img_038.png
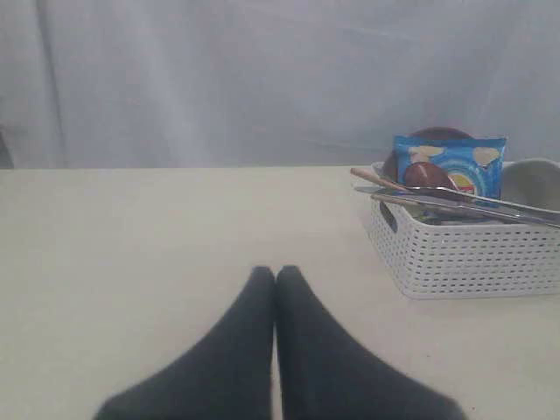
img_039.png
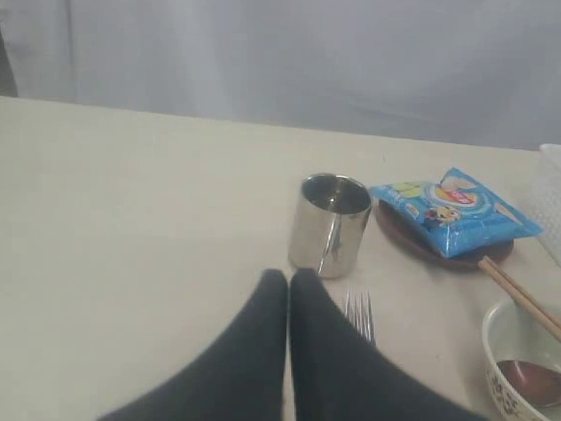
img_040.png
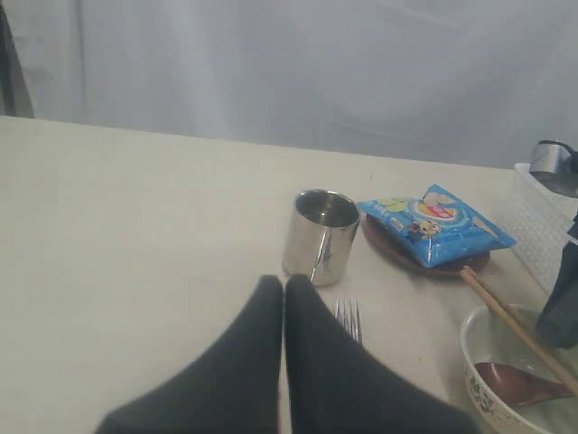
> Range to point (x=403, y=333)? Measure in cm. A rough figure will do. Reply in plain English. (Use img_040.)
43 centimetres.
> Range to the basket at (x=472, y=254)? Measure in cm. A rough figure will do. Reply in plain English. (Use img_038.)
Somewhere near 41 centimetres.
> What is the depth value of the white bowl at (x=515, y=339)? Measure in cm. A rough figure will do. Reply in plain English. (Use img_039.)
I'd estimate 41 centimetres.
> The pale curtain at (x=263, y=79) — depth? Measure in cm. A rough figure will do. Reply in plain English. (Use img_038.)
Somewhere near 75 centimetres.
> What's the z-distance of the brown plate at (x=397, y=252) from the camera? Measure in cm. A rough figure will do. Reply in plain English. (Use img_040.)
About 51 centimetres from the camera.
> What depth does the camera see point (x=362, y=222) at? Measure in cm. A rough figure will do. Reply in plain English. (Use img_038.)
Point (x=362, y=222) sits about 58 centimetres away.
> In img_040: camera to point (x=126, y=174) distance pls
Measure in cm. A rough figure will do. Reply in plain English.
60 centimetres or so.
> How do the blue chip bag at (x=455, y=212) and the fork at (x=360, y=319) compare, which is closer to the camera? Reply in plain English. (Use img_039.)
Pretty sure it's the fork.
